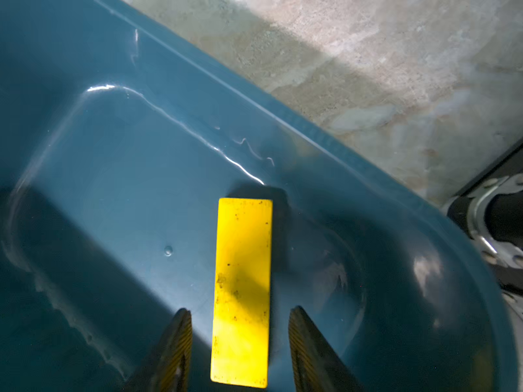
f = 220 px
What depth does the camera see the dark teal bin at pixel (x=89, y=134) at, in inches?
about 5.5 inches
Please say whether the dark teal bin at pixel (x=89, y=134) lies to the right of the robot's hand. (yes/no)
no
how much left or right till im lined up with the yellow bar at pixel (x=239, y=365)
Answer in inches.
right by 0.1 inches
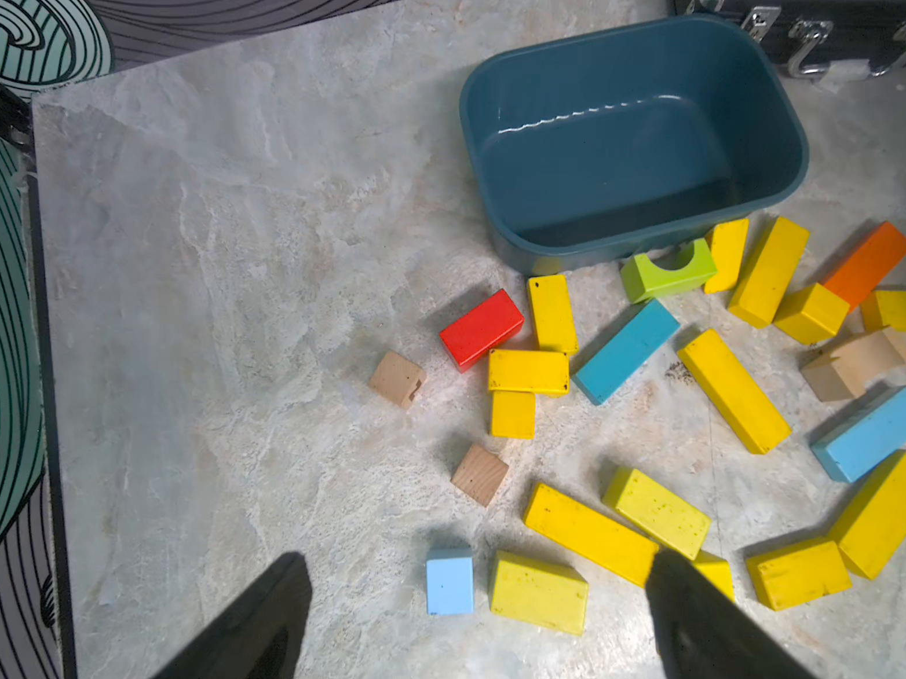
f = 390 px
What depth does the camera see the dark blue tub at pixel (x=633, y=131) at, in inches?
about 13.8 inches
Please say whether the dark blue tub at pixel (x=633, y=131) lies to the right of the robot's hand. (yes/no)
yes
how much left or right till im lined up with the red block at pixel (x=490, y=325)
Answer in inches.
right by 0.3 inches
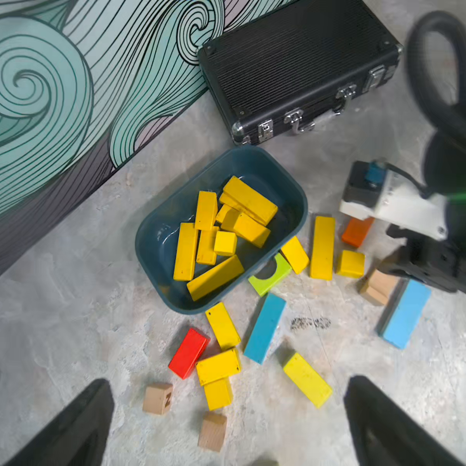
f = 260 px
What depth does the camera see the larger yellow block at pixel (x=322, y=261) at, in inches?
about 15.0 inches
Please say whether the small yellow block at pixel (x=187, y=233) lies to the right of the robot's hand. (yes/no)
no
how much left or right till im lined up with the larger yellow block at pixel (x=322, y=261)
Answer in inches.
right by 5.4 inches
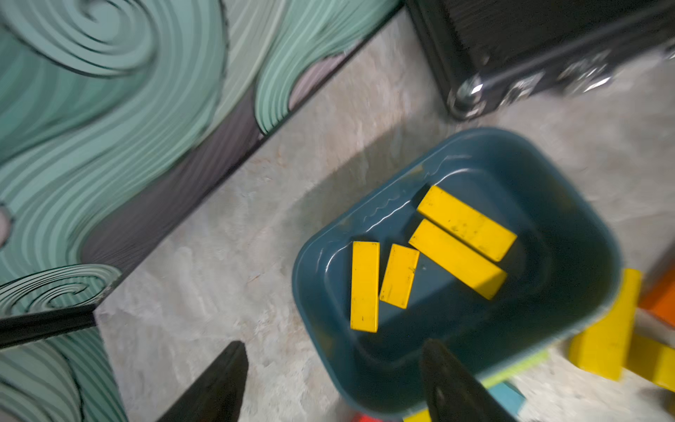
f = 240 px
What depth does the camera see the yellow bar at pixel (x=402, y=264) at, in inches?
about 9.8 inches
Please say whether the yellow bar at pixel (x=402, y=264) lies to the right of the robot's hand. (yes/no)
yes
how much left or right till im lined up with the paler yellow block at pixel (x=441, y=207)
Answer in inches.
right by 4.4 inches
